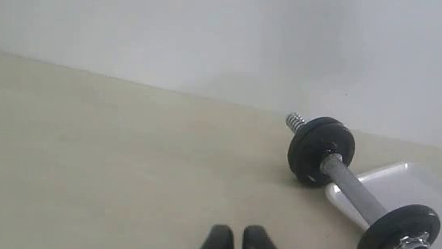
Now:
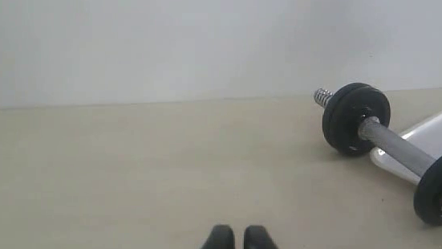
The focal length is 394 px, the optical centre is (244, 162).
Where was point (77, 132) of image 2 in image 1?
[34, 88]
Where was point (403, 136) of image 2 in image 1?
[359, 179]
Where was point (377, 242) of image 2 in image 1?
out of view
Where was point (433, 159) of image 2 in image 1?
[385, 210]
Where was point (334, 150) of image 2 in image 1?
[294, 176]
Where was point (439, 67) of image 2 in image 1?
[404, 121]
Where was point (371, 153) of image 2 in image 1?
[327, 187]
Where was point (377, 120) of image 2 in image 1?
[340, 158]
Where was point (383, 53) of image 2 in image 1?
[359, 95]
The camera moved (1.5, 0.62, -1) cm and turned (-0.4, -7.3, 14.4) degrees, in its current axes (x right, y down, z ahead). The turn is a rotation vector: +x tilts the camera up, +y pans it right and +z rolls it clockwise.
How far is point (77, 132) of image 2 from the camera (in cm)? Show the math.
Same point in image 1: (34, 88)
Lens distortion: small
With the camera's turn undone = (34, 88) rotated by (0.4, 7.3, -14.4) degrees = (83, 135)
Parallax in x = 83 - 77 = 6 px, too small to triangulate
Estimated depth: about 58.3 cm
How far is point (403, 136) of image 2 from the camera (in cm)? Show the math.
Same point in image 1: (359, 179)
Lens distortion: small
With the camera's turn undone = (359, 179) rotated by (0.4, 7.3, -14.4) degrees = (416, 140)
Parallax in x = 416 - 403 = 13 px
Pixels from centre = 416 - 244 = 172 px
Depth = (focal length * move right - pixels from centre * move ahead) / parallax = (394 * 1.5 - 172 * (-1)) / 13 = (591 - (-172)) / 13 = 763 / 13 = 58.7 cm
